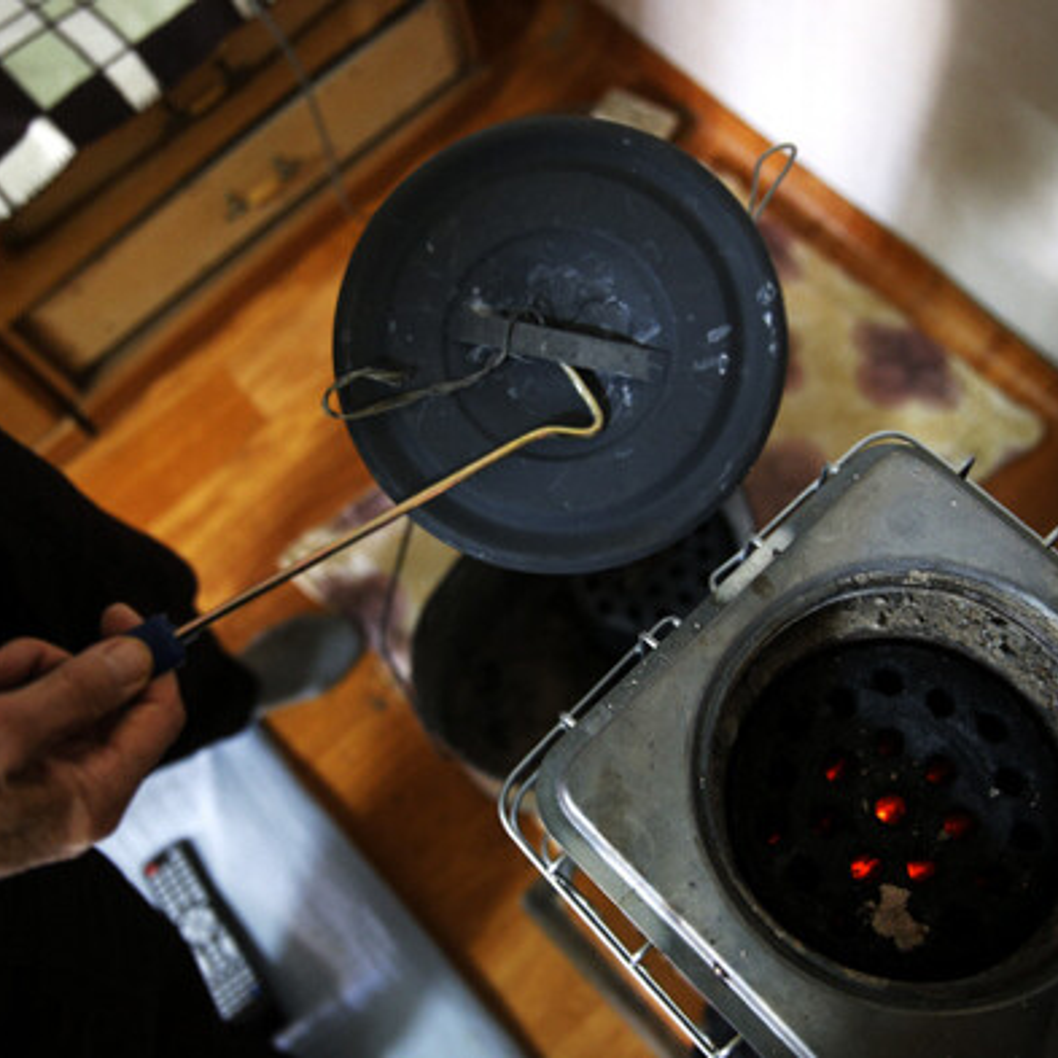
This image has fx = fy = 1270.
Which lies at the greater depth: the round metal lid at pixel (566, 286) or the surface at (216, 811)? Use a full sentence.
Comparing the surface at (216, 811) and the round metal lid at pixel (566, 286), the more distant object is the surface at (216, 811).
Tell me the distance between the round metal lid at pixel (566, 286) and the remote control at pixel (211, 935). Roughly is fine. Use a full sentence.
Going straight from the round metal lid at pixel (566, 286) to the remote control at pixel (211, 935) covers 708 mm.
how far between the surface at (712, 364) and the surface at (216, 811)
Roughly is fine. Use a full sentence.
Taking depth into account, the surface at (712, 364) and the surface at (216, 811) are 708 mm apart.
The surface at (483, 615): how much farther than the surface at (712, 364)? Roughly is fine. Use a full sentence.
With the surface at (712, 364) set to zero depth, the surface at (483, 615) sits at 408 mm.
